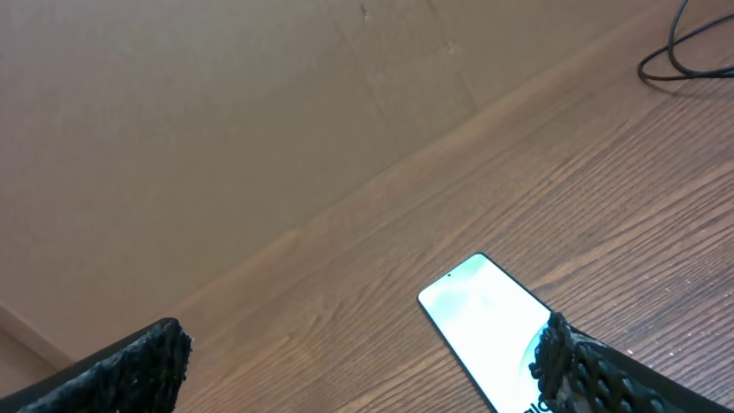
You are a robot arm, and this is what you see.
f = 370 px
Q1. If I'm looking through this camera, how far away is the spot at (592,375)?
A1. Looks like 77 millimetres.

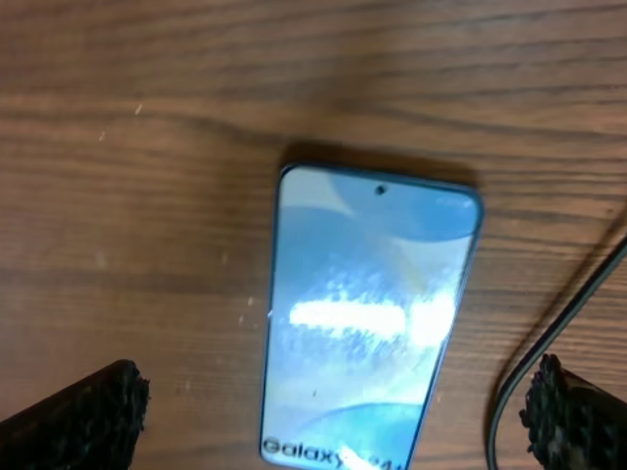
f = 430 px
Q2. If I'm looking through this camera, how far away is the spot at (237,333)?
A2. Looks like 196 millimetres.

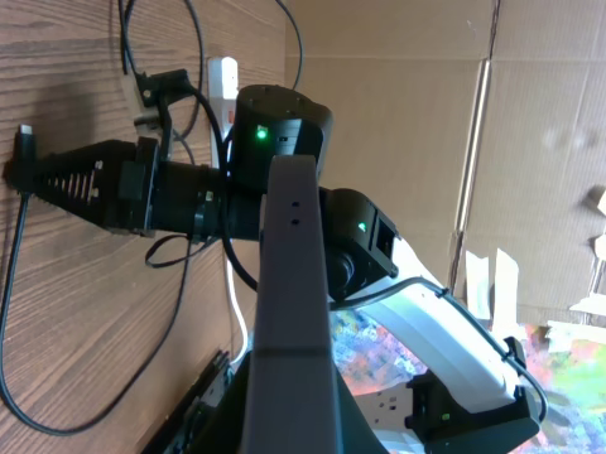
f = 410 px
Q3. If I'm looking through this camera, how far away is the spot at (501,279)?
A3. Looks like 985 millimetres.

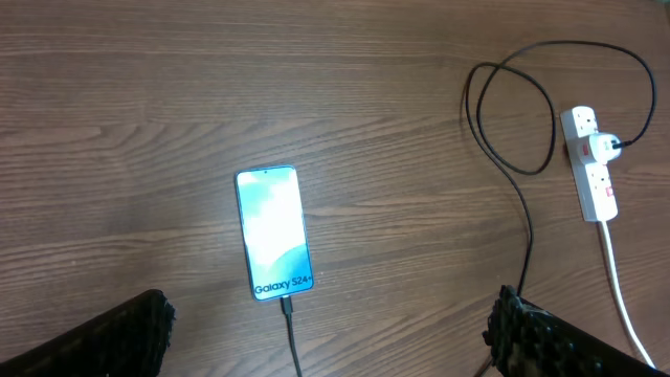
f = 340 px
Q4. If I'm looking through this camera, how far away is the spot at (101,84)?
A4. Looks like 386 millimetres.

